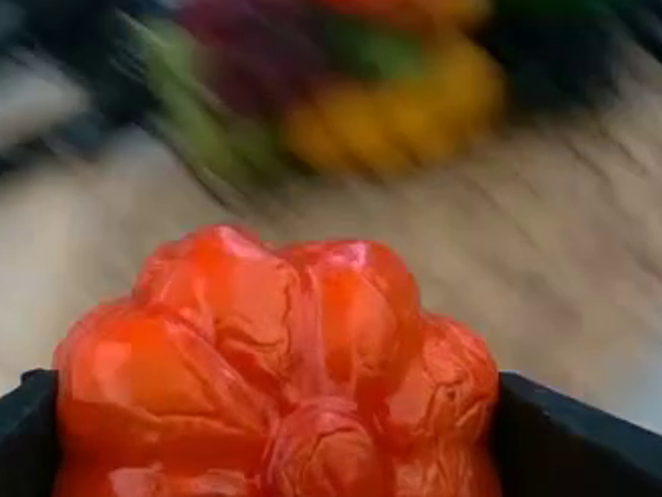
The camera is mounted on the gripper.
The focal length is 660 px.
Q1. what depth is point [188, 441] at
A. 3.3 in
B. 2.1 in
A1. A. 3.3 in

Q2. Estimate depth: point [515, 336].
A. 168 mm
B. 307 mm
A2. B. 307 mm

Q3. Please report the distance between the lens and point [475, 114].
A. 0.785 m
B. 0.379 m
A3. B. 0.379 m

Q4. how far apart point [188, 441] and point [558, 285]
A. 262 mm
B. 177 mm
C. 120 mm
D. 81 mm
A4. A. 262 mm

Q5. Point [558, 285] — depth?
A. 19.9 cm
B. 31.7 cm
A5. B. 31.7 cm

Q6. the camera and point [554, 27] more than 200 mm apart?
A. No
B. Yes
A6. B. Yes

